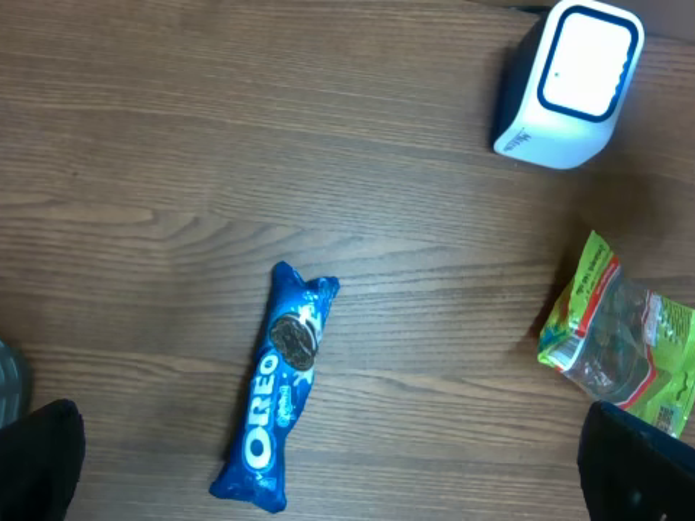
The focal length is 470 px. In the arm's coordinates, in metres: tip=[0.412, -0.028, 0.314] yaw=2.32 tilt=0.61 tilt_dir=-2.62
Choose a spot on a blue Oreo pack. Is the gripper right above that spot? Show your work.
Blue Oreo pack: at (251, 482)
Where the gripper would land: (266, 350)
Error right in the image ≈ -0.010 m
Error up in the image ≈ -0.099 m
Image right, in the arm's axes = (cos(yaw), sin(yaw)) = (cos(2.32), sin(2.32)) = (-0.681, 0.732)
Image up, in the arm's axes = (-sin(yaw), cos(yaw)) = (-0.732, -0.681)
Move = error right × image right + error up × image up = -0.010 × (-0.681, 0.732) + (-0.099) × (-0.732, -0.681) = (0.079, 0.060) m
Target = tip + move = (0.412, -0.028) + (0.079, 0.060) = (0.491, 0.032) m
Distance to move = √(0.079² + 0.060²) = 0.099 m
Lined up (within 0.02 m)? 0.099 ≥ 0.02, so no
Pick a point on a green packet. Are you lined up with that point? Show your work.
Green packet: at (627, 340)
Where the gripper would land: (266, 350)
Error right in the image ≈ 0.320 m
Error up in the image ≈ 0.011 m
Image right, in the arm's axes = (cos(yaw), sin(yaw)) = (cos(2.32), sin(2.32)) = (-0.681, 0.732)
Image up, in the arm's axes = (-sin(yaw), cos(yaw)) = (-0.732, -0.681)
Move = error right × image right + error up × image up = 0.320 × (-0.681, 0.732) + 0.011 × (-0.732, -0.681) = (-0.226, 0.227) m
Target = tip + move = (0.412, -0.028) + (-0.226, 0.227) = (0.186, 0.199) m
Distance to move = √((-0.226)² + 0.227²) = 0.320 m
Lined up (within 0.02 m)? 0.320 ≥ 0.02, so no
